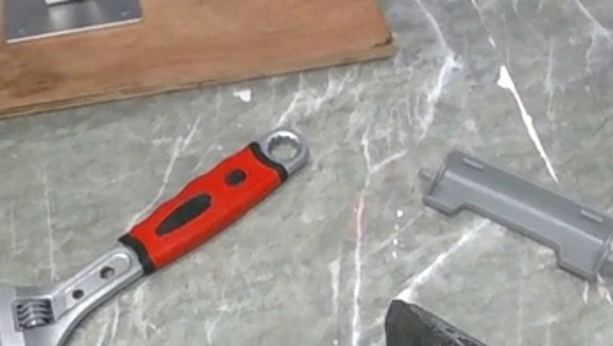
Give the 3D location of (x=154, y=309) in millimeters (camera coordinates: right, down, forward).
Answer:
(-87, 78, 425)

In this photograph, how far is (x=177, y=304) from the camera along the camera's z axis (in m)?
0.43

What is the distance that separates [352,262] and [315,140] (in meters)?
0.09

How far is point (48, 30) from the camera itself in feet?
1.76

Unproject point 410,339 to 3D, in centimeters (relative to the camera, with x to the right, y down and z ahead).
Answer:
(1.8, 2.9, 13.5)

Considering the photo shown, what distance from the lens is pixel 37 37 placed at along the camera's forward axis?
1.747ft

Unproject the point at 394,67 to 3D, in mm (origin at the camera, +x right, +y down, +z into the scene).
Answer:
(58, -72, 550)

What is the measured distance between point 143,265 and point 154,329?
0.04 m

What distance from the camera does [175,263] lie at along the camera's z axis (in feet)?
1.46

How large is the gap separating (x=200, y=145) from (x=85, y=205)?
8.5cm

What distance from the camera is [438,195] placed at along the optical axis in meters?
0.48

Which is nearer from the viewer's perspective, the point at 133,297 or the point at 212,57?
the point at 133,297

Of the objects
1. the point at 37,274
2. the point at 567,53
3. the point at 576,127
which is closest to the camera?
the point at 37,274

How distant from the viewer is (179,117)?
51.2 centimetres

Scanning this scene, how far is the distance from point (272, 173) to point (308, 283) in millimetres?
73

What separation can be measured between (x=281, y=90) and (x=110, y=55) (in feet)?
0.40

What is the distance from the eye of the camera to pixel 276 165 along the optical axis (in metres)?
0.48

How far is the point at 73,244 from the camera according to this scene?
1.471ft

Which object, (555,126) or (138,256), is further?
(555,126)

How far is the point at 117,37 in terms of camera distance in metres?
0.54

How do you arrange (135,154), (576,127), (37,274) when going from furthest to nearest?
(576,127) → (135,154) → (37,274)

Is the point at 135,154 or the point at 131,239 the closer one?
the point at 131,239

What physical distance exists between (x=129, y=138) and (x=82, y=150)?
33 millimetres
